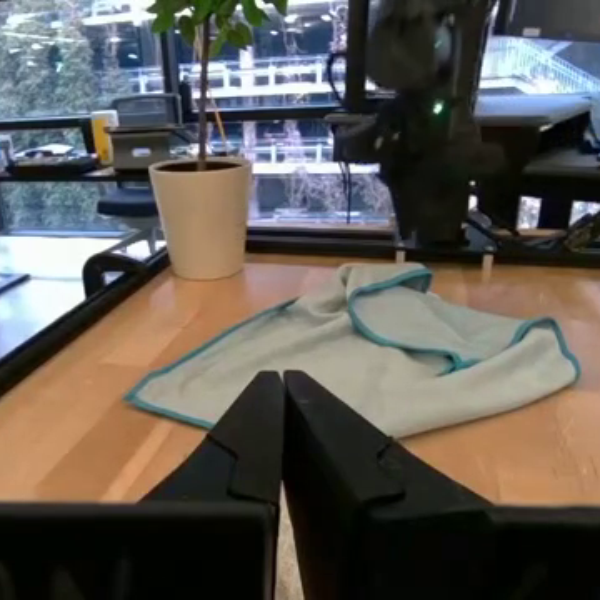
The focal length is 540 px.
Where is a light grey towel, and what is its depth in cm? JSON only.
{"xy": [434, 364], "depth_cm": 45.6}
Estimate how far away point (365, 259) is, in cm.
74.3
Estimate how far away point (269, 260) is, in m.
0.76
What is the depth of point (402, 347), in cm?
47.0
